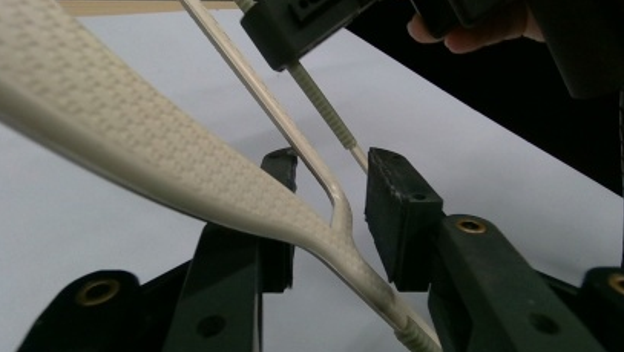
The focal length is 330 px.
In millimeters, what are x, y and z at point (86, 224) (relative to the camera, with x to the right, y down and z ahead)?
(-120, 26, 174)

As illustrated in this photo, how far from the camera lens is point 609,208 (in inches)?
13.39

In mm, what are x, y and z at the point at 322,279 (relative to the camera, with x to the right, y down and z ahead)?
(6, 60, 191)

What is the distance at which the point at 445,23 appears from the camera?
0.462ft

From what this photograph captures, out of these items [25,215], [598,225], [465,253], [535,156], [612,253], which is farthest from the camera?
[535,156]

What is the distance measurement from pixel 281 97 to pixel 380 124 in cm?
10.4

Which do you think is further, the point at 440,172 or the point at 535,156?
the point at 535,156

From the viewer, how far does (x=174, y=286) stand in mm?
65

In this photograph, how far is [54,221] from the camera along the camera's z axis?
17.0 centimetres

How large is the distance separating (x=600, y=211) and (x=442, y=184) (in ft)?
0.587

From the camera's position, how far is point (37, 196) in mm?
177

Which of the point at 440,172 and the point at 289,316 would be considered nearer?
the point at 289,316

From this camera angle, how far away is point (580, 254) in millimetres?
274

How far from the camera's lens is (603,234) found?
0.303 metres

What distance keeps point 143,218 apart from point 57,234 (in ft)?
0.130

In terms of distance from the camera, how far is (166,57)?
0.316 metres

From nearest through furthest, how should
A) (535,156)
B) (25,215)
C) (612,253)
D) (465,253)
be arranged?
(465,253), (25,215), (612,253), (535,156)

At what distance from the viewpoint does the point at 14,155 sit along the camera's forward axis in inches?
7.51

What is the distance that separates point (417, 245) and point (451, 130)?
0.323 metres

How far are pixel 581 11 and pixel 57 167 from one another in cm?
26.7

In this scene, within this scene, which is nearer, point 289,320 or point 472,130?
point 289,320

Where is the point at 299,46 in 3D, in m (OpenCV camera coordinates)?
(-0.004, -0.047, 0.121)
